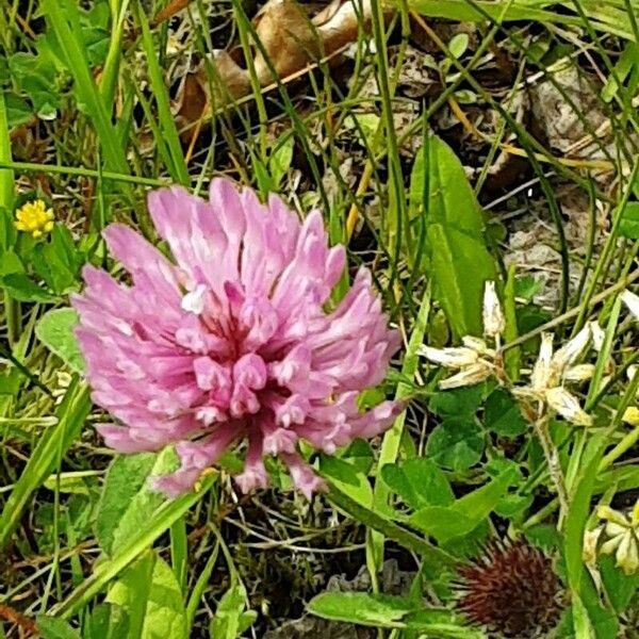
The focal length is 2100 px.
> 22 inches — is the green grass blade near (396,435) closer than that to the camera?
Yes
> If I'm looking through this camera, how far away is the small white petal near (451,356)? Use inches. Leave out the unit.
8.2
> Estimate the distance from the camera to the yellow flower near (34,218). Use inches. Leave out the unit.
10.1
